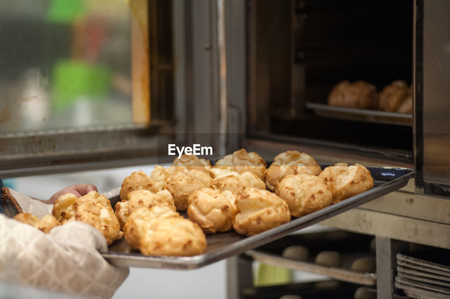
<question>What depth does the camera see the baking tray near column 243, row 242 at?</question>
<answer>Around 87.0 cm</answer>
